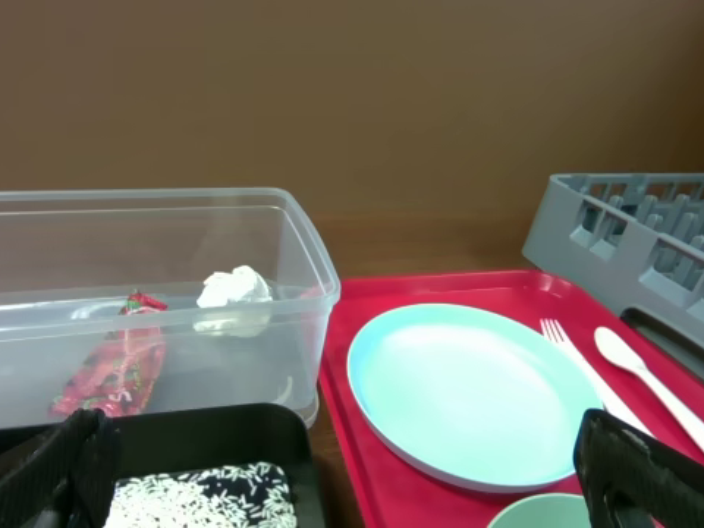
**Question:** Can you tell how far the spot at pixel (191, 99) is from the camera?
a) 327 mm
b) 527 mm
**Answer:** b)

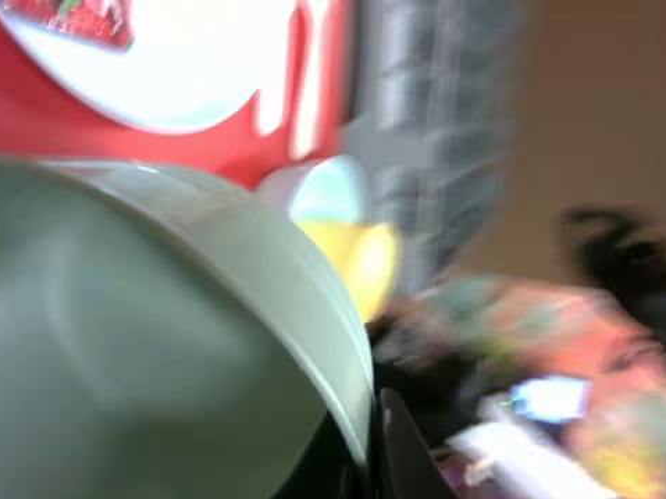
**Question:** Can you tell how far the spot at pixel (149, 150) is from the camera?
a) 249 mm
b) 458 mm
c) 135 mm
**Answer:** a)

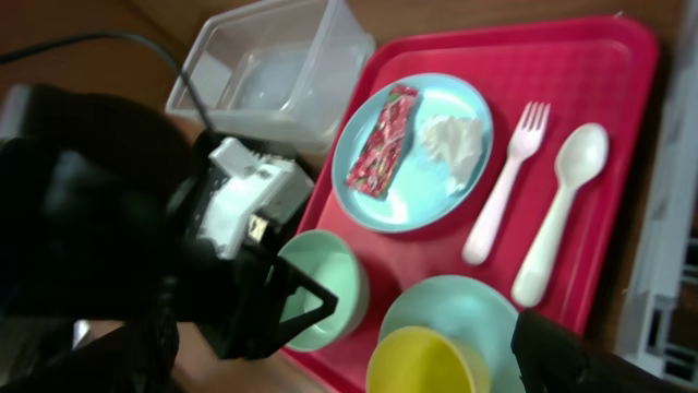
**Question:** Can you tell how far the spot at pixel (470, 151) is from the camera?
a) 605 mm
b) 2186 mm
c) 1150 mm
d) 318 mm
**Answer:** d)

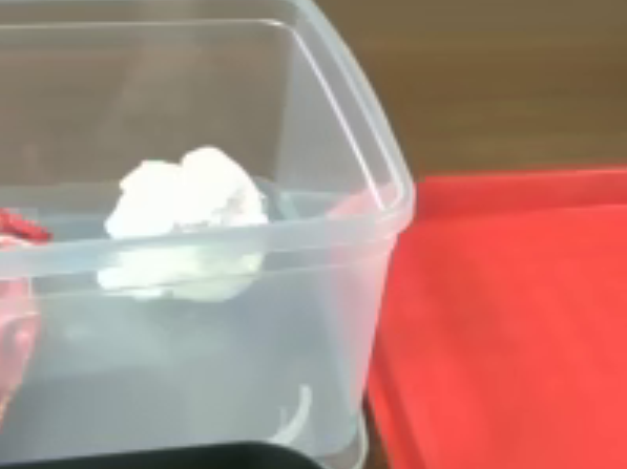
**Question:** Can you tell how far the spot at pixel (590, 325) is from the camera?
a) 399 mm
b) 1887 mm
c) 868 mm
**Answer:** a)

